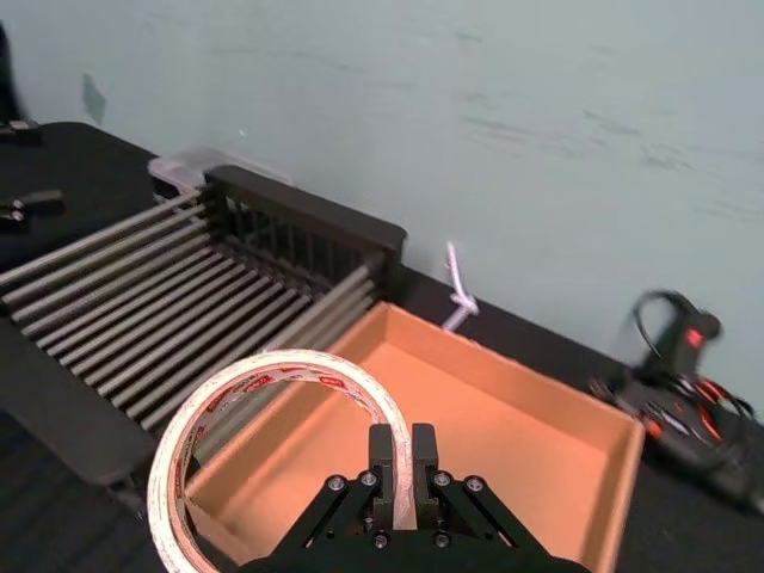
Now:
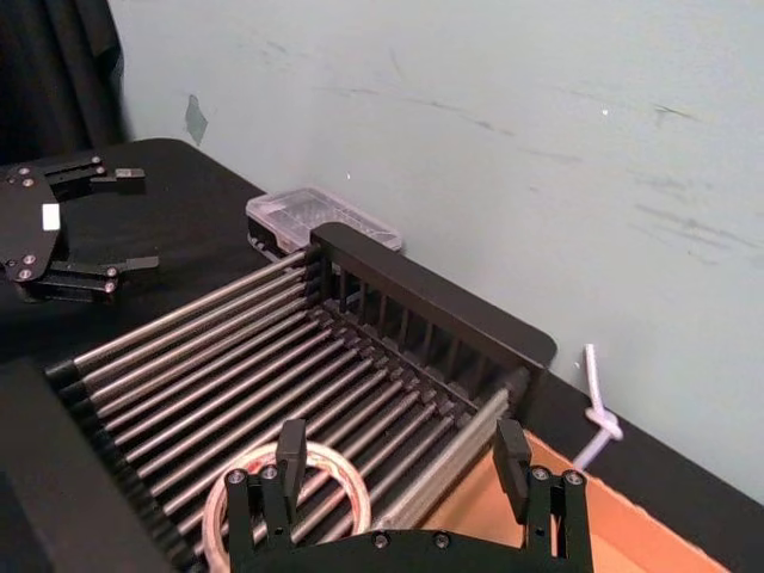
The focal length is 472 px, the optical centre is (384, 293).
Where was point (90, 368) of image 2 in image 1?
[7, 290]
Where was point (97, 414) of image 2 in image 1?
[23, 333]
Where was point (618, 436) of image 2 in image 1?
[476, 312]
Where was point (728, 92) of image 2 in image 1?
[500, 17]
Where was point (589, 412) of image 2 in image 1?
[452, 296]
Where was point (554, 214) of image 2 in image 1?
[405, 135]
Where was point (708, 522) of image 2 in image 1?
[538, 358]
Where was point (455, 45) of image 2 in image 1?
[308, 0]
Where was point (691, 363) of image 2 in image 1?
[519, 241]
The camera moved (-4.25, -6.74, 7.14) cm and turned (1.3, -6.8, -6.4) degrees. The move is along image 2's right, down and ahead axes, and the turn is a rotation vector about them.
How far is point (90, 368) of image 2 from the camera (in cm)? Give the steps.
Same point in image 1: (7, 290)
Lens distortion: small
Without the rotation = (7, 290) rotated by (-1.3, 6.8, 6.4) degrees = (93, 265)
Parallax in y = 265 - 368 = -103 px
Pixels from centre = 265 - 293 = -28 px
Depth = (focal length * move down - pixels from centre * move ahead) / parallax = (472 * (-6.74) - (-28) * 7.14) / (-103) = (-3181.28 - (-199.92)) / (-103) = -2981.36 / (-103) = 28.9 cm
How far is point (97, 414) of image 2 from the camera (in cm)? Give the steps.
Same point in image 1: (23, 333)
Lens distortion: small
Without the rotation = (23, 333) rotated by (-1.3, 6.8, 6.4) degrees = (102, 306)
Parallax in y = 306 - 414 = -108 px
Pixels from centre = 306 - 293 = 13 px
Depth = (focal length * move down - pixels from centre * move ahead) / parallax = (472 * (-6.74) - 13 * 7.14) / (-108) = (-3181.28 - 92.82) / (-108) = -3274.1 / (-108) = 30.3 cm
